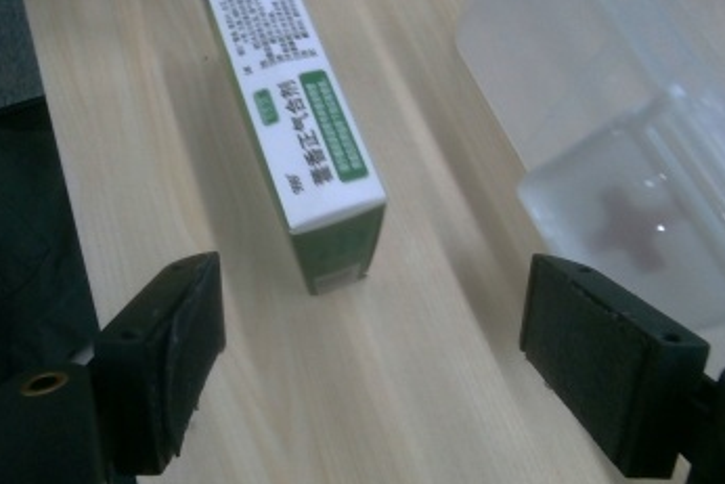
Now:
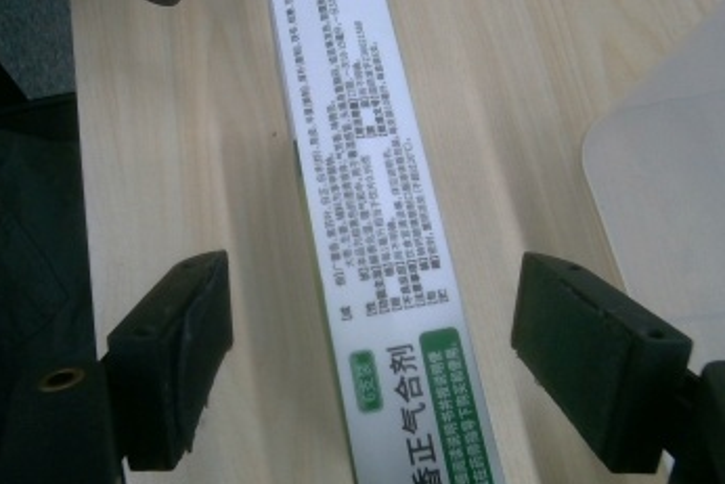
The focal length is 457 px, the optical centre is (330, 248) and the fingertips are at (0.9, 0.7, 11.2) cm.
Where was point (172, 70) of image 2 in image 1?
[114, 20]
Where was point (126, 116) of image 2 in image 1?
[80, 60]
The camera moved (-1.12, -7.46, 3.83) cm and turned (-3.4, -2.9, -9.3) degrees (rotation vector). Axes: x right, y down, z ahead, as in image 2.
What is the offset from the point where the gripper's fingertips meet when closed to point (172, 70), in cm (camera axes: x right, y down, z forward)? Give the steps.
Match in image 1: (114, 20)
Lens distortion: small
Corrected for the turn = (114, 20) rotated by (3.4, 2.9, 9.3) degrees = (177, -41)
Shift in y = -41 - 70 = -111 px
Pixels from centre = -41 - 248 = -289 px
Depth = (focal length × move down - pixels from centre × move ahead) / shift = (457 × (-7.46) - (-289) × 3.83) / (-111) = (-3409.22 - (-1106.87)) / (-111) = -2302.35 / (-111) = 20.7 cm
Right of the camera = (x - centre x) × depth / focal length = (172 - 330) × 20.7 / 457 = -7.2 cm
Down from the camera = (y - centre y) × depth / focal length = (70 - 248) × 20.7 / 457 = -8.1 cm
Offset = (right, down, depth) - fingertips = (-7.2, -8.1, 20.7) - (0.9, 0.7, 11.2) = (-8.1, -8.8, 9.5) cm
If I closed now, would that point be between the fingertips? no
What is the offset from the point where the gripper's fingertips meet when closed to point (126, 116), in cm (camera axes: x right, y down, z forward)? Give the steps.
Match in image 1: (80, 60)
Lens distortion: small
Corrected for the turn = (80, 60) rotated by (3.4, 2.9, 9.3) degrees = (138, -4)
Shift in y = -4 - 116 = -120 px
Pixels from centre = -4 - 248 = -252 px
Depth = (focal length × move down - pixels from centre × move ahead) / shift = (457 × (-7.46) - (-252) × 3.83) / (-120) = (-3409.22 - (-965.16)) / (-120) = -2444.06 / (-120) = 20.4 cm
Right of the camera = (x - centre x) × depth / focal length = (126 - 330) × 20.4 / 457 = -9.1 cm
Down from the camera = (y - centre y) × depth / focal length = (116 - 248) × 20.4 / 457 = -5.9 cm
Offset = (right, down, depth) - fingertips = (-9.1, -5.9, 20.4) - (0.9, 0.7, 11.2) = (-10.0, -6.6, 9.2) cm
If I closed now, would that point be between the fingertips? no
